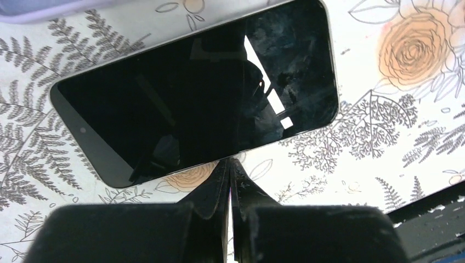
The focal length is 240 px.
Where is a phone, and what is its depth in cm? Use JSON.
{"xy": [220, 92], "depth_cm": 13.0}
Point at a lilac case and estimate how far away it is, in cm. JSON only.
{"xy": [20, 11], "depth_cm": 11.2}
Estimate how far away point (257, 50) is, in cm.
12.3
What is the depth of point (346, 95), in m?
0.14
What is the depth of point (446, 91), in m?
0.14
